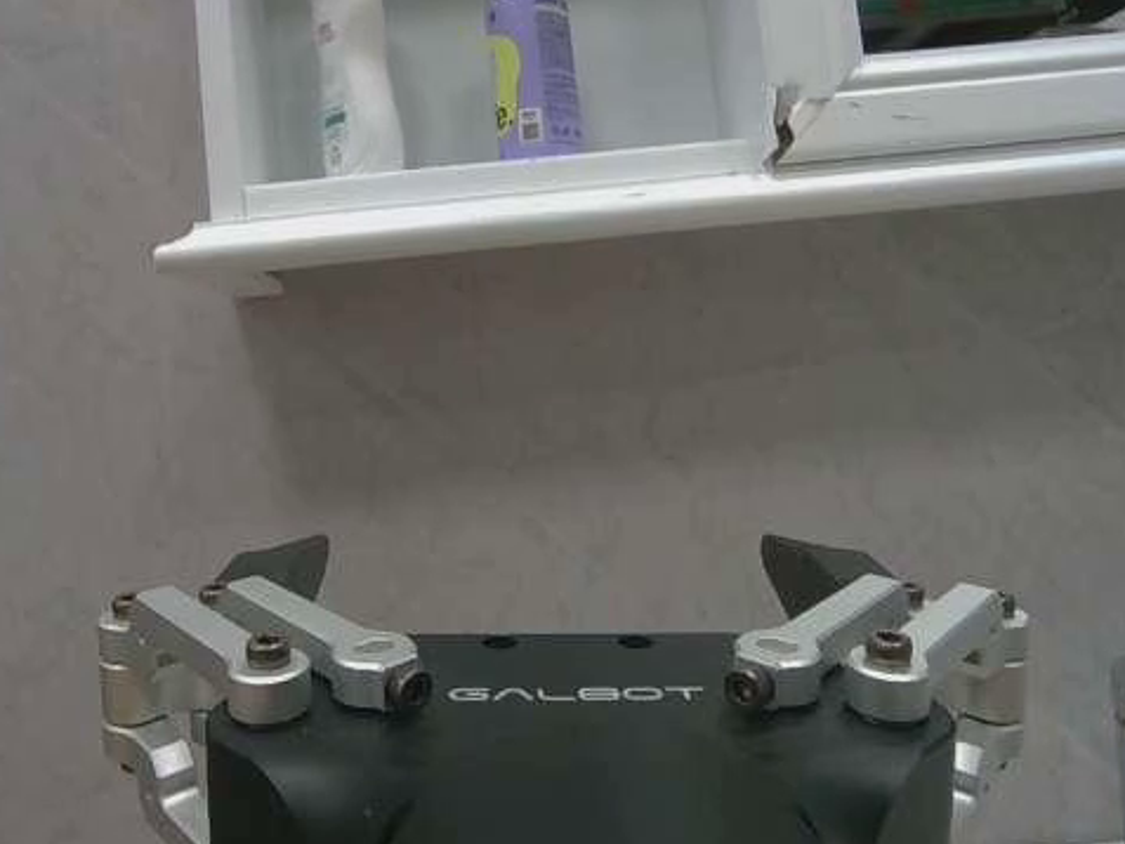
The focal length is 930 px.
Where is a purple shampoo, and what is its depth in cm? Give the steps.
Pixel: (531, 53)
Edge pixels: (491, 51), (571, 43)
Size in pixels = sqrt((571 - 491)^2 + (51 - 43)^2) = 80 px
Physical size ≈ 4.2 cm
Distance = focal length * physical size / size in pixels = 930 * 4.2 / 80 = 48.8 cm
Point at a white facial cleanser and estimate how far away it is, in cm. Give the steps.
Pixel: (354, 57)
Edge pixels: (317, 49), (385, 42)
Size in pixels = sqrt((385 - 317)^2 + (49 - 42)^2) = 68 px
Physical size ≈ 3.6 cm
Distance = focal length * physical size / size in pixels = 930 * 3.6 / 68 = 49.2 cm
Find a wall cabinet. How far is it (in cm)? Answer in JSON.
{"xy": [449, 220], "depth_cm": 43.5}
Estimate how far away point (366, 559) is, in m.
0.545
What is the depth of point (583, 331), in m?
0.552
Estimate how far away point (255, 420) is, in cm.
55.1
